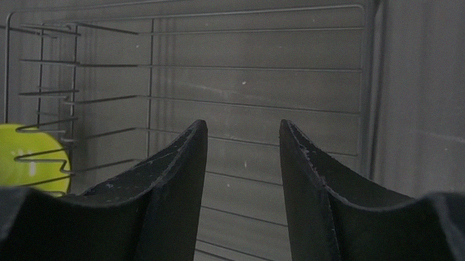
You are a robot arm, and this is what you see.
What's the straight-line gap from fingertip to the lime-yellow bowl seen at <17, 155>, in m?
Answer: 0.303 meters
